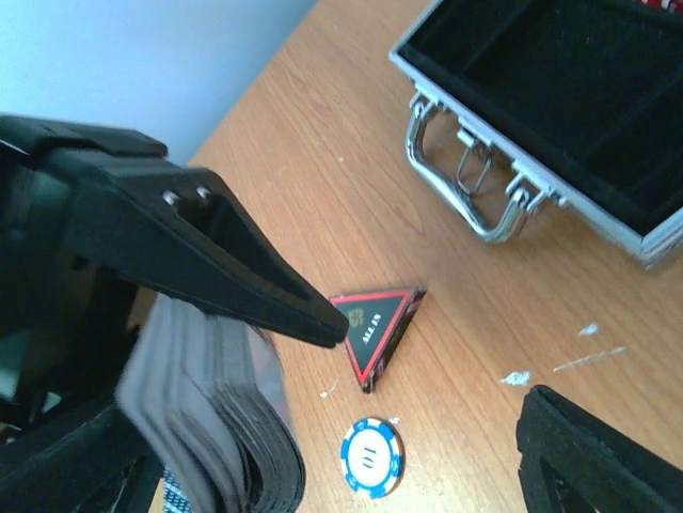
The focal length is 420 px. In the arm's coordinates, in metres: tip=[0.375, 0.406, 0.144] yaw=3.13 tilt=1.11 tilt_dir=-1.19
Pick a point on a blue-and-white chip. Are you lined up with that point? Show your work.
Blue-and-white chip: pixel (370, 448)
Spot straight below the gripper: (526, 433)
Offset right in the image ≈ -0.084 m
Offset up in the image ≈ -0.003 m
Image right, in the arm's axes = (cos(yaw), sin(yaw)) = (cos(3.13), sin(3.13)) = (-1.000, 0.012)
Image up, in the arm's axes = (-sin(yaw), cos(yaw)) = (-0.012, -1.000)
Move = offset right × image right + offset up × image up = -0.084 × (-1.000, 0.012) + (-0.003) × (-0.012, -1.000) = (0.084, 0.002) m
Target = tip + move = (0.375, 0.406) + (0.084, 0.002) = (0.459, 0.408) m
Distance to move = √(0.084² + 0.002²) = 0.084 m
Lined up (within 0.02 m)? 0.084 ≥ 0.02, so no
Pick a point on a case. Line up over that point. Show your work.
Case: pixel (568, 86)
Spot straight below the gripper: (526, 433)
Offset right in the image ≈ 0.060 m
Offset up in the image ≈ 0.164 m
Image right, in the arm's axes = (cos(yaw), sin(yaw)) = (cos(3.13), sin(3.13)) = (-1.000, 0.012)
Image up, in the arm's axes = (-sin(yaw), cos(yaw)) = (-0.012, -1.000)
Move = offset right × image right + offset up × image up = 0.060 × (-1.000, 0.012) + 0.164 × (-0.012, -1.000) = (-0.062, -0.163) m
Target = tip + move = (0.375, 0.406) + (-0.062, -0.163) = (0.313, 0.243) m
Distance to move = √((-0.062)² + (-0.163)²) = 0.174 m
Lined up to begin with (within 0.02 m)? 0.174 ≥ 0.02, so no
